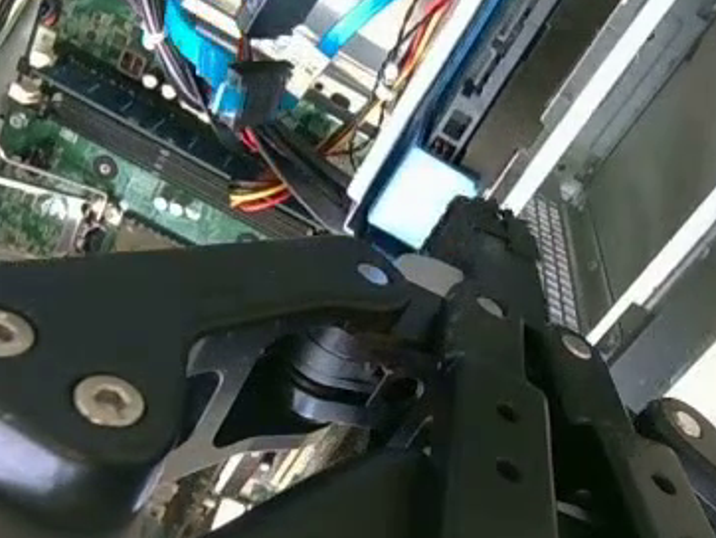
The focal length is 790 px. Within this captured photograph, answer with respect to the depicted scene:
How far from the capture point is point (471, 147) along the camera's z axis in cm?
21.0

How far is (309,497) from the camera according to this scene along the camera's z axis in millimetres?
76

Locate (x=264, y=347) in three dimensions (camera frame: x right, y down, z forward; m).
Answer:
(-0.012, 0.010, 0.100)

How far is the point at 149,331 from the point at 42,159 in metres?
0.326

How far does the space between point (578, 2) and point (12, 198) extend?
0.308 meters

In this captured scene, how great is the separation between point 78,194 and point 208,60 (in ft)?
0.710

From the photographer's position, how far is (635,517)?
82 mm

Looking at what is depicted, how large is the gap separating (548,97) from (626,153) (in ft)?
0.487

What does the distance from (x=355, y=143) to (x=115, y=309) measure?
0.759 feet

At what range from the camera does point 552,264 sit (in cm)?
29.7

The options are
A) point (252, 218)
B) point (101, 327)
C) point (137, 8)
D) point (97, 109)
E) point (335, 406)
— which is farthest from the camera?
point (252, 218)

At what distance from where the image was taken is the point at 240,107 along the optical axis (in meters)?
0.180

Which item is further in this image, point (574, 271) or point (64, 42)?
point (64, 42)

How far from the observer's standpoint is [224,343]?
9.3 centimetres

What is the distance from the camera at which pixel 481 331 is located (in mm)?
119

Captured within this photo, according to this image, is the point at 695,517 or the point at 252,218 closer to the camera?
the point at 695,517

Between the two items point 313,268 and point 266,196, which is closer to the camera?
point 313,268

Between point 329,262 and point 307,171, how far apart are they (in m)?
0.185

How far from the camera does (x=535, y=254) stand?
0.150 meters

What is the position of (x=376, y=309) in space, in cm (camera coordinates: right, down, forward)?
(0.3, 0.6, 11.2)

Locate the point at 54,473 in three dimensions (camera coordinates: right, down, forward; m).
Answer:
(-0.025, 0.017, 0.067)

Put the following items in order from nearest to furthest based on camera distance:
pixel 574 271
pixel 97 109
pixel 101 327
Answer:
pixel 101 327, pixel 574 271, pixel 97 109

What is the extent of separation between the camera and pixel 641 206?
0.289 meters
